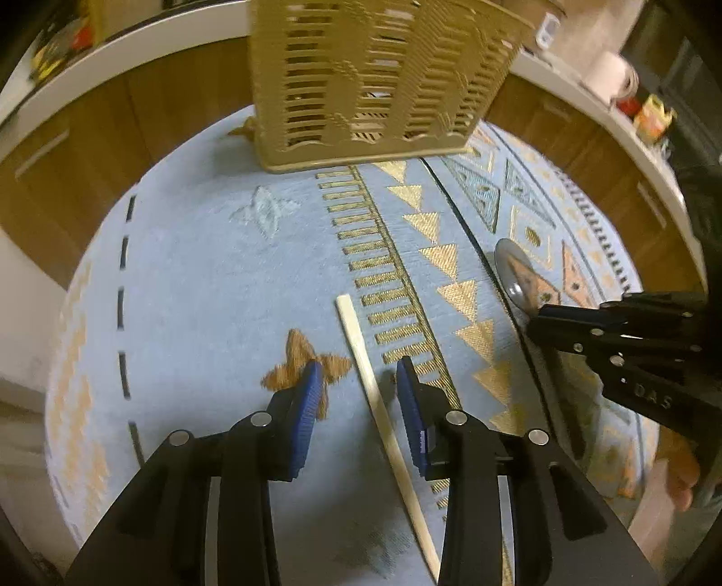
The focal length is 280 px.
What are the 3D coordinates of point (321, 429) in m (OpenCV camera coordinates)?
(-0.019, 0.061, 0.119)

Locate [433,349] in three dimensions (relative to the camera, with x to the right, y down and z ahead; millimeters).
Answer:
(39, 27, 144)

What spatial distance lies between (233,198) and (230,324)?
0.087m

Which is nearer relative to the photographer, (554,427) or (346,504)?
(346,504)

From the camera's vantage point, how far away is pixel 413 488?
4.46 inches

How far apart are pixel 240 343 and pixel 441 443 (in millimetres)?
103

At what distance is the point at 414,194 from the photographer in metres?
0.186

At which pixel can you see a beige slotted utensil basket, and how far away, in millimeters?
[375, 80], 127 millimeters

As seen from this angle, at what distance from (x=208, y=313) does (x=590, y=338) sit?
0.656 feet

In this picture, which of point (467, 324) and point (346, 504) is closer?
point (346, 504)

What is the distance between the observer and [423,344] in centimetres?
14.3

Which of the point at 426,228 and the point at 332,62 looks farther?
the point at 426,228

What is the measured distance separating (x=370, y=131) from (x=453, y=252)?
101 millimetres

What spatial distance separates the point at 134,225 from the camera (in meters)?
0.142

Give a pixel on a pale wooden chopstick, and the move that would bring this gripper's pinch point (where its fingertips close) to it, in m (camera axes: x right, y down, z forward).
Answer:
[375,396], offset (0.007, 0.013, -0.002)

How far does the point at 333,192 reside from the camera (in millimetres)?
174

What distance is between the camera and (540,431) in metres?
0.067

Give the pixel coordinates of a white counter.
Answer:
(586, 94)

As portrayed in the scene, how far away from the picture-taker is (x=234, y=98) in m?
0.265

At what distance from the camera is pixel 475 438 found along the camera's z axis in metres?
0.069
